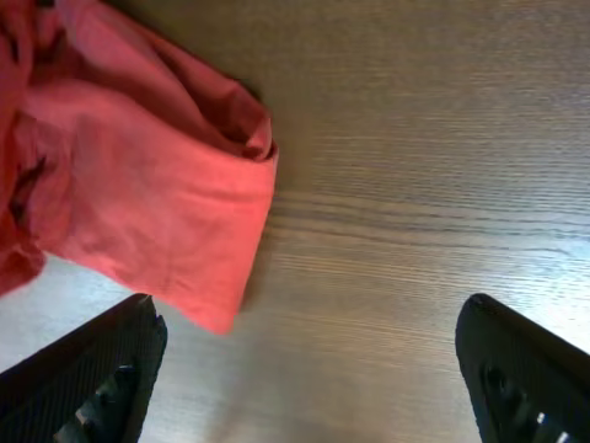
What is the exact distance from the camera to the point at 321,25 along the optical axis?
0.225m

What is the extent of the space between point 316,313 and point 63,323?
261 mm

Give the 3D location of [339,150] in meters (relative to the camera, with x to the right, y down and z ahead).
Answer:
(0.029, -0.044, 0.250)

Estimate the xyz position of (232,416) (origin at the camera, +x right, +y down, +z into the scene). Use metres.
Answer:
(-0.058, 0.184, 0.377)

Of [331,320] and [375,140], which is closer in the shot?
[375,140]

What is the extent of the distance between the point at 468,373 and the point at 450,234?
169mm

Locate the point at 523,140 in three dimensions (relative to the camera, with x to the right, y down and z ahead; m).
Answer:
(0.128, -0.045, 0.218)

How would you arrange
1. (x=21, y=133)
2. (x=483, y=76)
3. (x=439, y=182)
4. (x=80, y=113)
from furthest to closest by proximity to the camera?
(x=21, y=133) → (x=80, y=113) → (x=439, y=182) → (x=483, y=76)

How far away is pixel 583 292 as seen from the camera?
0.239 metres

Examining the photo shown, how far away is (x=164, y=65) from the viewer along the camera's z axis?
0.814ft

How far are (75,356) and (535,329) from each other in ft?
0.275

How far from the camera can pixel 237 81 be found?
0.252 meters

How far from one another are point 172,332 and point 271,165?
0.641 feet

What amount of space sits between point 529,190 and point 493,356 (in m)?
0.180

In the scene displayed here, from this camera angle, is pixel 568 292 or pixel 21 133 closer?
pixel 568 292

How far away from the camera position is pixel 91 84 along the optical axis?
259 millimetres

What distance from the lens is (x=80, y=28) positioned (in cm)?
25.4

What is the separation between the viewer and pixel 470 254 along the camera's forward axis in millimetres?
251

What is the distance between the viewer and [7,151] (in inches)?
11.41

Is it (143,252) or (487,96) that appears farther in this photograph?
(143,252)

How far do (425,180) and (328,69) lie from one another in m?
0.088

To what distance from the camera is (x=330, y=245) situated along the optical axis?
0.277m

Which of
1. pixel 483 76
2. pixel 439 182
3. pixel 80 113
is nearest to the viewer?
pixel 483 76
